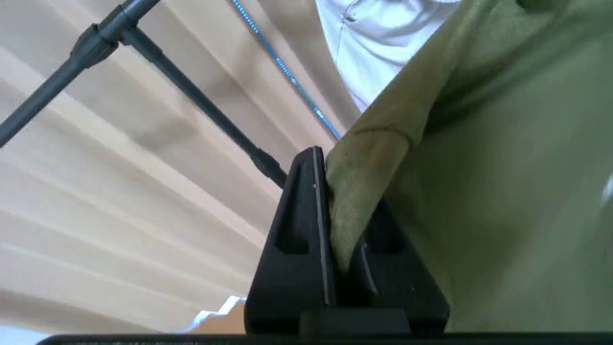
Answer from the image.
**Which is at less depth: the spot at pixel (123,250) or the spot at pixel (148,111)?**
spot at pixel (148,111)

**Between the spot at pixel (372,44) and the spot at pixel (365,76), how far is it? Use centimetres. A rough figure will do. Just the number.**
7

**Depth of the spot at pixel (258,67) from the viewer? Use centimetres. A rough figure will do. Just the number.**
64

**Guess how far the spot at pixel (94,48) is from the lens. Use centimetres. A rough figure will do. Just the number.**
37

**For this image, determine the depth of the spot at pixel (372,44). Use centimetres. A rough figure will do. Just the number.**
58

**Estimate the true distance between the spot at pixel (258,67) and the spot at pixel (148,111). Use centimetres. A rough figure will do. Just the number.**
24

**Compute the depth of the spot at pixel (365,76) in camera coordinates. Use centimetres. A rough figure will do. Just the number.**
63

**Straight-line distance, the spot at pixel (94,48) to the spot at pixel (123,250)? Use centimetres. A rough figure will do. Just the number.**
72

